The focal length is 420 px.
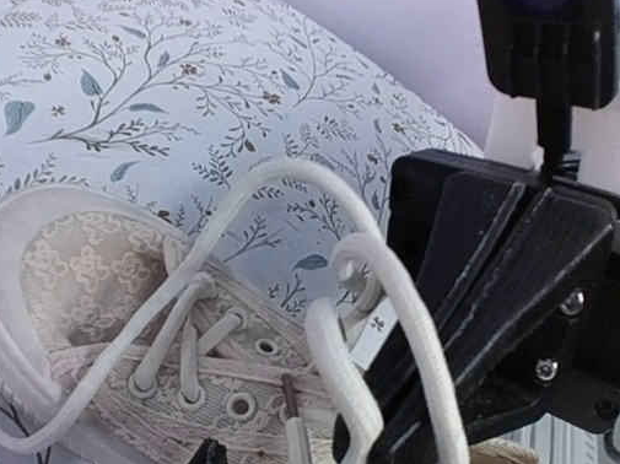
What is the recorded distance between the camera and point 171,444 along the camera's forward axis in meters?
0.106

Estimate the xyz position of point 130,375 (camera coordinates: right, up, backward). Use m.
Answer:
(-0.054, -0.044, -0.115)

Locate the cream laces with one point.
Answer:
(324, 361)

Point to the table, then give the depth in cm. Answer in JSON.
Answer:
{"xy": [140, 65], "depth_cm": 28.7}

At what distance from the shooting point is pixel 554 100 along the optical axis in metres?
0.086

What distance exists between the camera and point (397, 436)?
0.060 meters

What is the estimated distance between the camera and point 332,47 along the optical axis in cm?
50.7

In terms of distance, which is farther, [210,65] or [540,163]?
[210,65]

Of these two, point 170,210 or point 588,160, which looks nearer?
point 588,160

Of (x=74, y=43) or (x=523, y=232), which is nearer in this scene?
(x=523, y=232)

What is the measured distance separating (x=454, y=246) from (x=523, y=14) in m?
0.058

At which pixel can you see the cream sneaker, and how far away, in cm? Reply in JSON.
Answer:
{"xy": [77, 275], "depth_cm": 12.6}

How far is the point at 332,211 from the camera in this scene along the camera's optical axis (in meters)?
0.294

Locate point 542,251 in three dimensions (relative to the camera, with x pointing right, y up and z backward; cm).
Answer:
(5.1, -0.4, -8.2)

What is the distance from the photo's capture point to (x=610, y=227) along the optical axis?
8.2cm

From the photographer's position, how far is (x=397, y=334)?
7.5cm

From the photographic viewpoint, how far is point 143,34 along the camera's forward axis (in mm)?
315

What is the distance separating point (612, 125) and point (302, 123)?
10.76 inches

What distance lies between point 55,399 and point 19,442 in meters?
0.044
